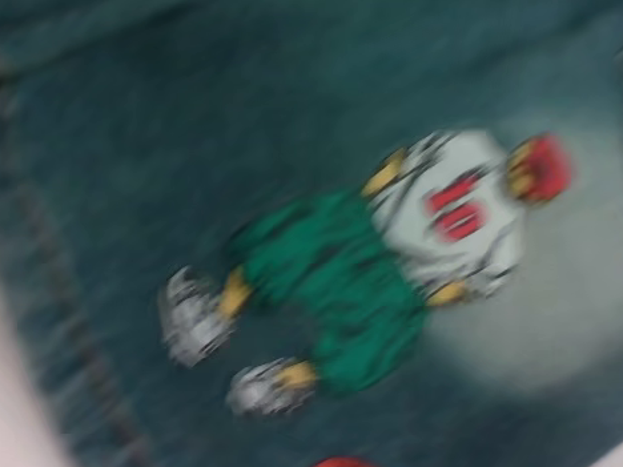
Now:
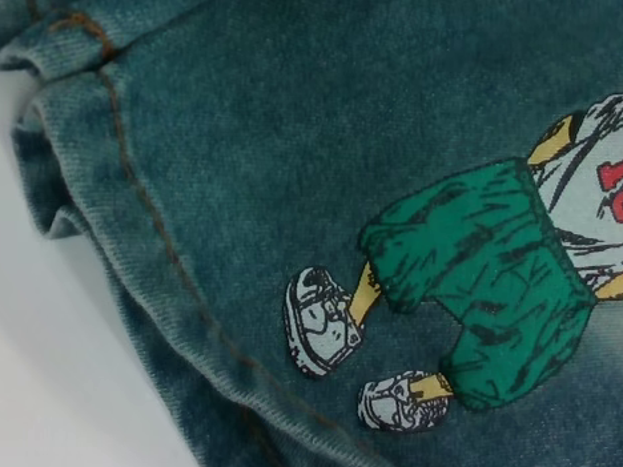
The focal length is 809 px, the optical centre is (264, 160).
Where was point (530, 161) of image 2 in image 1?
[365, 190]
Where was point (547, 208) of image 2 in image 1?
[384, 228]
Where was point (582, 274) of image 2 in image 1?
[419, 282]
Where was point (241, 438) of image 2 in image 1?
[118, 430]
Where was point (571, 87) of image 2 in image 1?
[396, 127]
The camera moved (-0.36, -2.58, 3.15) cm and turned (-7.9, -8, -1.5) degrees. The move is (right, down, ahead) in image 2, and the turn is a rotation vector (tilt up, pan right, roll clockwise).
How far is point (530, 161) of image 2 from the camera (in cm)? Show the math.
Same point in image 1: (365, 190)
Lens distortion: small
Without the rotation = (365, 190) rotated by (7.9, 8, 1.5) degrees = (484, 82)
Parallax in y = 82 - 161 = -79 px
Pixels from centre = 82 - 160 = -78 px
Depth = (focal length * move down - pixels from centre * move ahead) / parallax = (809 * (-2.58) - (-78) * 3.15) / (-79) = (-2087.22 - (-245.7)) / (-79) = -1841.52 / (-79) = 23.3 cm
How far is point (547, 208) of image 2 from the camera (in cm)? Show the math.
Same point in image 1: (384, 228)
Lens distortion: small
Without the rotation = (384, 228) rotated by (7.9, 8, 1.5) degrees = (502, 121)
Parallax in y = 121 - 208 = -87 px
Pixels from centre = 121 - 160 = -39 px
Depth = (focal length * move down - pixels from centre * move ahead) / parallax = (809 * (-2.58) - (-39) * 3.15) / (-87) = (-2087.22 - (-122.85)) / (-87) = -1964.37 / (-87) = 22.6 cm
